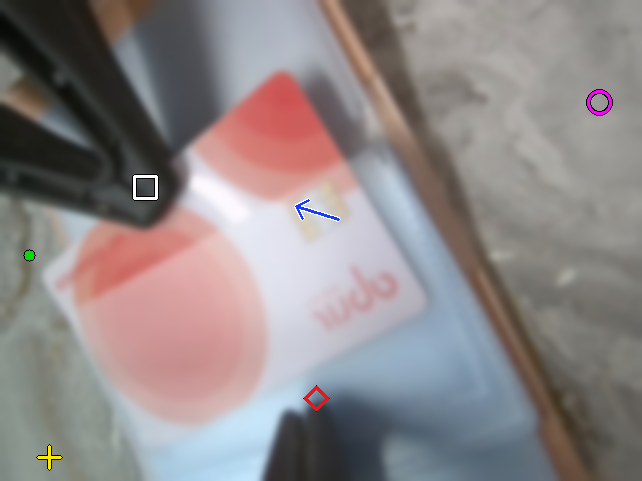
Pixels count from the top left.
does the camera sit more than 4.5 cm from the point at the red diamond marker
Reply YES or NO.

YES.

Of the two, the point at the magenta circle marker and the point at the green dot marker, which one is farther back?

The point at the green dot marker is further.

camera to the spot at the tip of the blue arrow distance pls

Somewhere near 9.0 cm.

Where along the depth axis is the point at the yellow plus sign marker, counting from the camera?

It's roughly 15.1 cm from the lens.

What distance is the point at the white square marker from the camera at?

Estimated at 9.4 cm.

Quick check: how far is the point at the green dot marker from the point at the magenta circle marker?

I get 17.6 cm.

